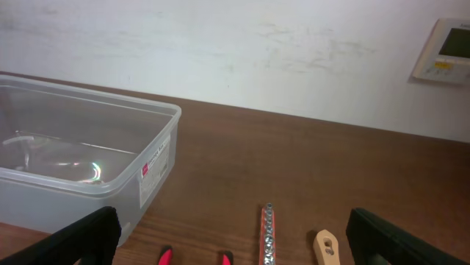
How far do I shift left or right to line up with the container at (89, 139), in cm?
left: 24.8
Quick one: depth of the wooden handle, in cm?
28.4
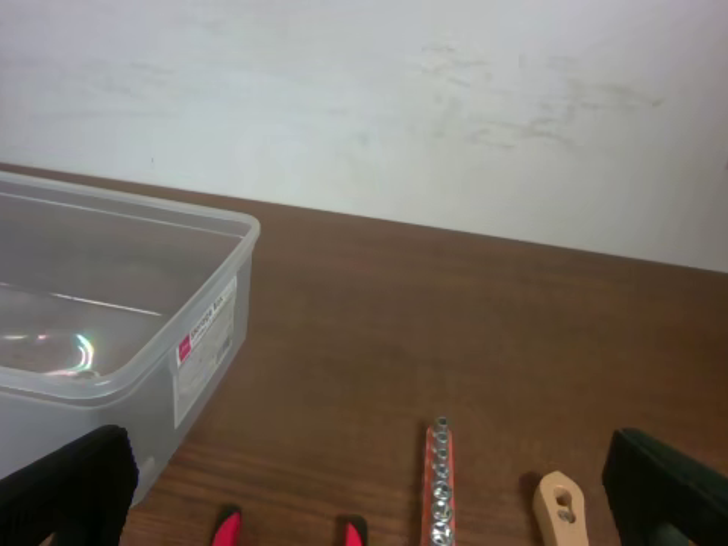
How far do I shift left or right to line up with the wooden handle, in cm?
right: 11.0
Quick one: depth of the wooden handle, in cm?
28.2
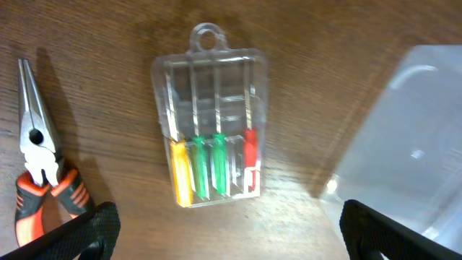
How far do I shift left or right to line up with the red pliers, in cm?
left: 12.1
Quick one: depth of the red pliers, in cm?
15.3
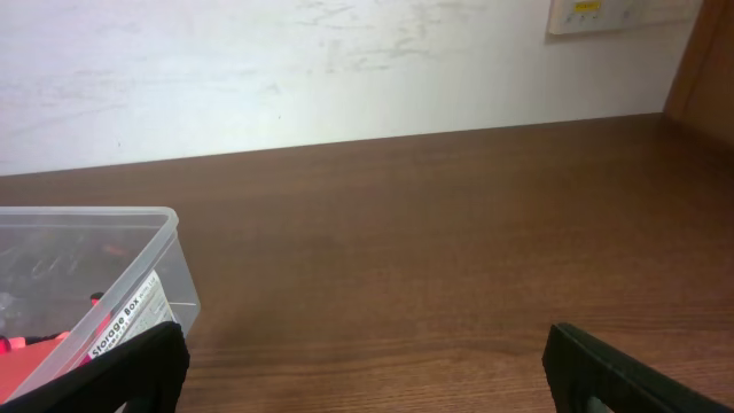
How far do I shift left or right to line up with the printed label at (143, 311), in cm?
left: 14.7
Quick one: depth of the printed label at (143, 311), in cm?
24.6
